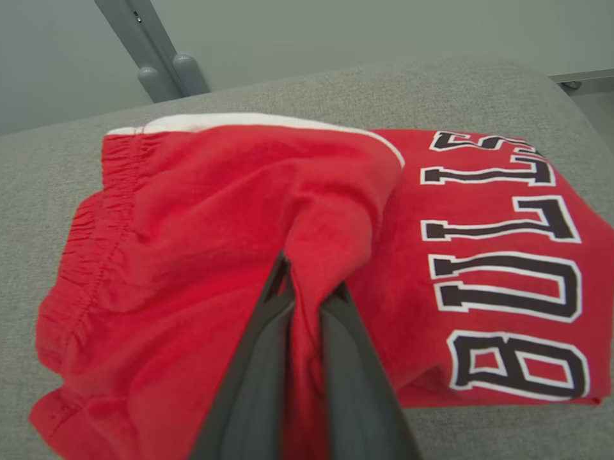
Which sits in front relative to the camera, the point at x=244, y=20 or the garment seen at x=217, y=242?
The garment seen at x=217, y=242

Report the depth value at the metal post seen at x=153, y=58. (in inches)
Around 18.7 in

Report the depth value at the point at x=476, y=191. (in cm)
Around 15.0 cm

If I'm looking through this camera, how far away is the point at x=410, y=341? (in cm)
Around 12.3 cm

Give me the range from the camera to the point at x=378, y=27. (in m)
Around 0.472 m

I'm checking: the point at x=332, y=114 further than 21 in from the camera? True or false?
False

